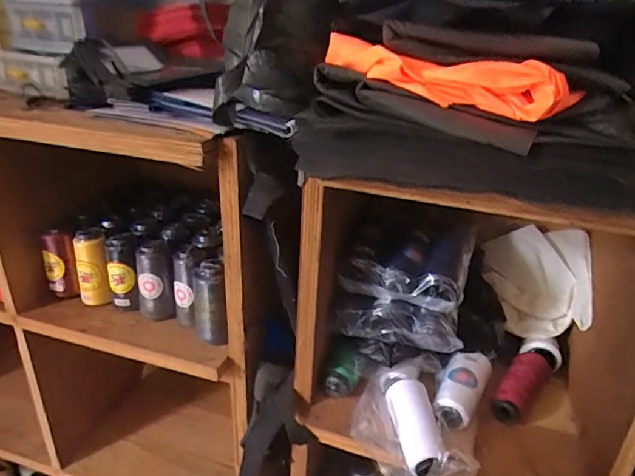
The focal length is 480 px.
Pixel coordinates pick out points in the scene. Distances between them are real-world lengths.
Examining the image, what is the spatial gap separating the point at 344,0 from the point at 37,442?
0.868 meters

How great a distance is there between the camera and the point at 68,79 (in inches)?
23.37

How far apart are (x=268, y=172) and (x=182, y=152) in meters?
0.091

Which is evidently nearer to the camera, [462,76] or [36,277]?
[462,76]

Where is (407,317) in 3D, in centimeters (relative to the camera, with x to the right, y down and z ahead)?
(10.8, 9.5, 58.0)

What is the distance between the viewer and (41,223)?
2.295 feet

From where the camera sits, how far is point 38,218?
0.696 meters

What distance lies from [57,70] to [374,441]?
0.578 metres

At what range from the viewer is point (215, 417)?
3.030 feet

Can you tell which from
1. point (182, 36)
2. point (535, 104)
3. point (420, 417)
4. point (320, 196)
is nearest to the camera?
point (535, 104)

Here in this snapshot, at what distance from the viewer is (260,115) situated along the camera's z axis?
511 mm

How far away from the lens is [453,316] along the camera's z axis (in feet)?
1.901

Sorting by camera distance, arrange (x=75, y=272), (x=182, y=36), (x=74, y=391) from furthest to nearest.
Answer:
(x=74, y=391) > (x=75, y=272) > (x=182, y=36)

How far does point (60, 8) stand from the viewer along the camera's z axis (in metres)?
0.588

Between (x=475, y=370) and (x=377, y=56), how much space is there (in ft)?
1.361

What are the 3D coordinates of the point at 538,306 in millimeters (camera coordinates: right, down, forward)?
(317, 99, 690)

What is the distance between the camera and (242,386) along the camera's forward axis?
63.4 centimetres

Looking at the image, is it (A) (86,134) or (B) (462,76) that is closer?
(B) (462,76)

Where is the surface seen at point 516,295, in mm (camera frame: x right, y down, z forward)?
(284, 83, 689)

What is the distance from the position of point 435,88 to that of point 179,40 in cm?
38.3

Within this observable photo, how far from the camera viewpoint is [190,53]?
0.633 meters

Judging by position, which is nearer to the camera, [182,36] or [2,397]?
[182,36]

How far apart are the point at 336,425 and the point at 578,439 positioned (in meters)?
0.286
